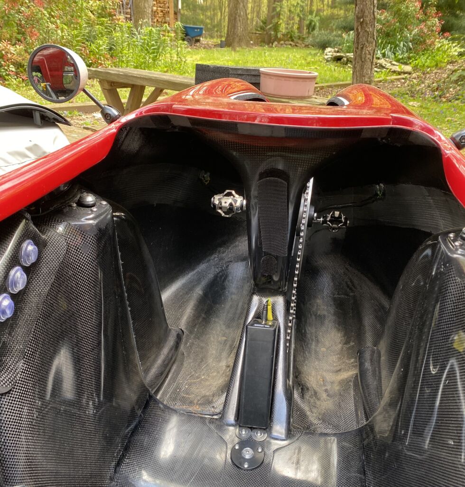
the black battery pack range from camera - 1.73 m
Euclidean the pink plastic bowl at (287, 82)–the black battery pack at (258, 374) - 1.78 m
the surface at (101, 400) ↔ the surface at (432, 318) distance - 0.83 m
the pink plastic bowl camera range - 3.11 m
camera range to the surface at (83, 276) - 1.58 m
the surface at (432, 318) observed depth - 1.56 m
the surface at (114, 309) distance from viewpoint - 1.67 m
